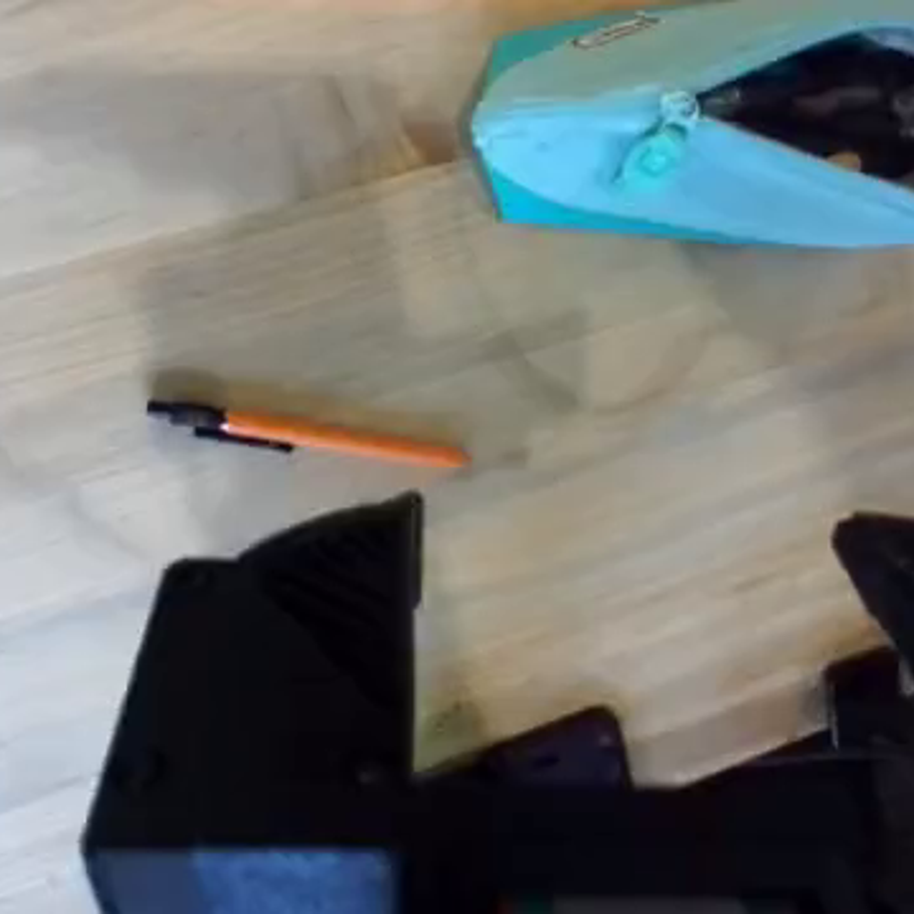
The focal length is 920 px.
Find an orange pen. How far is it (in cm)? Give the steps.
Position in the image: (311, 435)
Edge pixels: (149, 413), (468, 459)
Apparent size = √((468 - 149)² + (459 - 413)²) = 322 px
Real size ≈ 14.4 cm
Distance from the camera = focal length · real size / apparent size = 920 · 14.4 / 322 = 41.1 cm
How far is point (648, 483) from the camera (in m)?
0.467
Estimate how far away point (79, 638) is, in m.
0.412
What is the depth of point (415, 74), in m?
0.389
